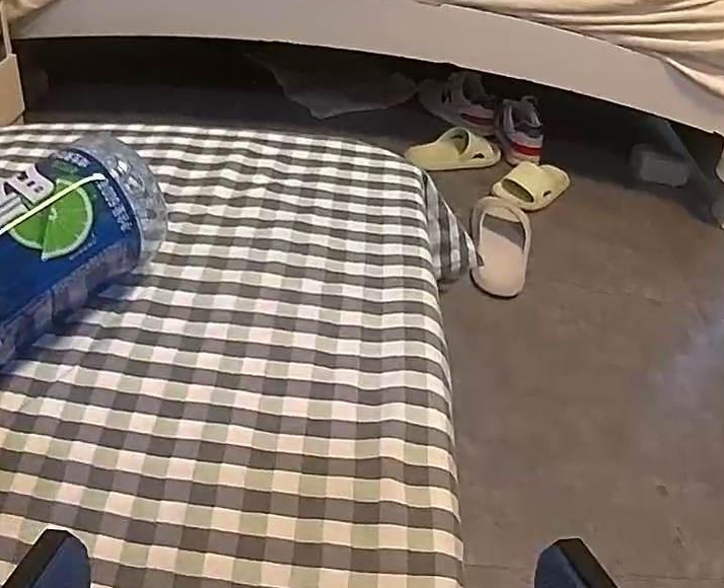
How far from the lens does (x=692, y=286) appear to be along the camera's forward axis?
4.130 ft

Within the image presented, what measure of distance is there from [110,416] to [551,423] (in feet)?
2.66

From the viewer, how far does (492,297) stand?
1.12 m

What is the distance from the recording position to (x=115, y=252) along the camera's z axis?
262mm

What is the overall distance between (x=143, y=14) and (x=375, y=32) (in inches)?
19.95

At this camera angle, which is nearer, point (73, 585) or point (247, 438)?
point (73, 585)

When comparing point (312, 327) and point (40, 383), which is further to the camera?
point (312, 327)

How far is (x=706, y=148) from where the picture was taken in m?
1.50

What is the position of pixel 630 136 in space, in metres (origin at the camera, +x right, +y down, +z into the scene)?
(0.789, -0.478, 1.688)

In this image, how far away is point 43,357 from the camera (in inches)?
10.01

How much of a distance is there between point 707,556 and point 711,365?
42.5 centimetres

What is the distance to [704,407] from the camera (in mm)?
997

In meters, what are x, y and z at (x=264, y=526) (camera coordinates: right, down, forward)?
(-0.035, 0.083, 0.211)

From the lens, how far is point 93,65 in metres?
1.67

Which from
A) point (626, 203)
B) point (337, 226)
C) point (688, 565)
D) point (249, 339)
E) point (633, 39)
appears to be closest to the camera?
point (249, 339)

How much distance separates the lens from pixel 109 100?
1535mm

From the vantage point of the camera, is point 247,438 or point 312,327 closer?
point 247,438

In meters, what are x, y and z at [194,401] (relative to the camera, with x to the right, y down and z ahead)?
(-0.069, 0.044, 0.250)

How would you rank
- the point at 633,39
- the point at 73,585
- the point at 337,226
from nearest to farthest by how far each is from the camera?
the point at 73,585, the point at 337,226, the point at 633,39

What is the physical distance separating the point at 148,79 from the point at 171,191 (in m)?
1.48

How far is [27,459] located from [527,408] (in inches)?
32.86

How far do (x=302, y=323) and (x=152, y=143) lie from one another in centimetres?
19.7

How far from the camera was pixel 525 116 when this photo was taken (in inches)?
58.93
